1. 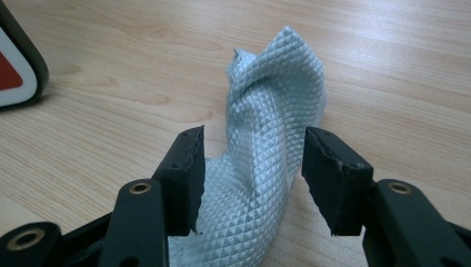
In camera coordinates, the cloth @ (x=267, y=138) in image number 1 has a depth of 88 mm.
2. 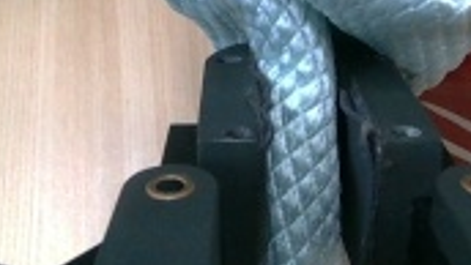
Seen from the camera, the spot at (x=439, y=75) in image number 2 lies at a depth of 88 mm.
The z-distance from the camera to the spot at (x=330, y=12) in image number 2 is 83 mm.
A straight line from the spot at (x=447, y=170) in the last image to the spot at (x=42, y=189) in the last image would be 149 mm long.
